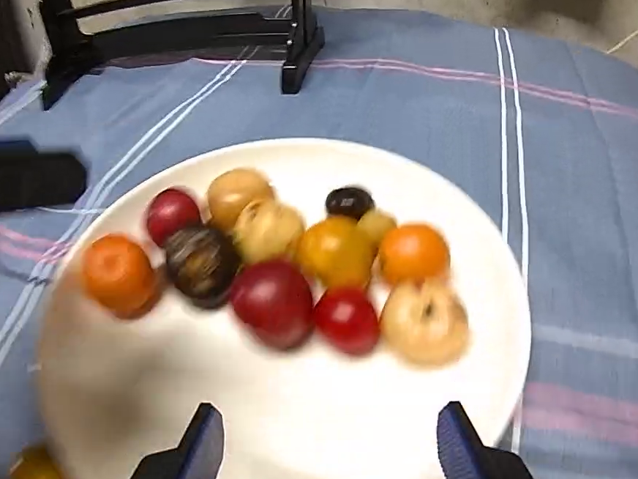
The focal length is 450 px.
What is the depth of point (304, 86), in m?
0.423
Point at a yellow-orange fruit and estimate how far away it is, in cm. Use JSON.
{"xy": [336, 250], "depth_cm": 22.6}
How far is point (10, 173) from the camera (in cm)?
9.9
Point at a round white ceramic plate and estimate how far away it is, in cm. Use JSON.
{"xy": [483, 403], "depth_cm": 18.3}
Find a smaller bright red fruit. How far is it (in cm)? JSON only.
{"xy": [348, 318], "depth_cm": 20.9}
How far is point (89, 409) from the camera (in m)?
0.197
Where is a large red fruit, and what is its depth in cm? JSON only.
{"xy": [274, 302], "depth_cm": 20.3}
